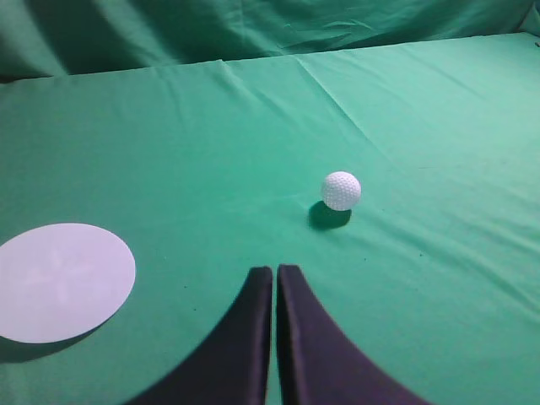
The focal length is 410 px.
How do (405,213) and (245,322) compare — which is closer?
(245,322)

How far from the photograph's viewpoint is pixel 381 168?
0.48 m

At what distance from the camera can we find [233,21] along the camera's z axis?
0.69m

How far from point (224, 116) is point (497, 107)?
392 mm

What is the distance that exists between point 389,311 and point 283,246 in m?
0.11

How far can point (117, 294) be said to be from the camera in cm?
33.3

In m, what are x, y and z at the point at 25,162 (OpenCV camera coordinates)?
(-0.270, -0.029, 0.462)

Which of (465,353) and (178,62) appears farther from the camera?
(178,62)

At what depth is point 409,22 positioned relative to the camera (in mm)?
802

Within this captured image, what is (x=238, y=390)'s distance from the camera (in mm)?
63

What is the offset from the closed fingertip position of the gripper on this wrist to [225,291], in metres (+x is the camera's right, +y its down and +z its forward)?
(-0.039, 0.054, 0.223)

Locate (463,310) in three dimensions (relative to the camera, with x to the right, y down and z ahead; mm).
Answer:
(157, 99, 339)

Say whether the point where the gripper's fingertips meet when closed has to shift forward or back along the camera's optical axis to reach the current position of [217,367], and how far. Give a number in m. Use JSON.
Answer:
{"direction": "back", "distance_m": 0.051}

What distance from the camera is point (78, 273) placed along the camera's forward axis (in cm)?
34.4

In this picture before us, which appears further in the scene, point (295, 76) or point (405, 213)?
point (295, 76)

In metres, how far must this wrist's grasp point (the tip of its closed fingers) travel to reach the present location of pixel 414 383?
0.22

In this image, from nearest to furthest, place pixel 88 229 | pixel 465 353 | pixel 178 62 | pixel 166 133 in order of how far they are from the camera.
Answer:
pixel 465 353 → pixel 88 229 → pixel 166 133 → pixel 178 62

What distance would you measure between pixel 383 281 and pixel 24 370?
27.9cm

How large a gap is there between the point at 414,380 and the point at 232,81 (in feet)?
1.59

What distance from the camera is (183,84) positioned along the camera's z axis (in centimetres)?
62.5

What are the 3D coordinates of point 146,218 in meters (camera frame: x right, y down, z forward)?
(-0.120, 0.030, 0.404)

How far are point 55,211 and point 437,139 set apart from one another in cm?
44.9

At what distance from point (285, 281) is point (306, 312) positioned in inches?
0.60

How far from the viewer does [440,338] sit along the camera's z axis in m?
0.32

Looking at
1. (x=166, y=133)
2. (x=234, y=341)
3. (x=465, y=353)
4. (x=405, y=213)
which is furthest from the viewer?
(x=166, y=133)

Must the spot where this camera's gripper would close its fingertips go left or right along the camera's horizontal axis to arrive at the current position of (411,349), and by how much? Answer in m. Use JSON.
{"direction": "right", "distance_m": 0.103}

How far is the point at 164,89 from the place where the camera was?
23.94 inches
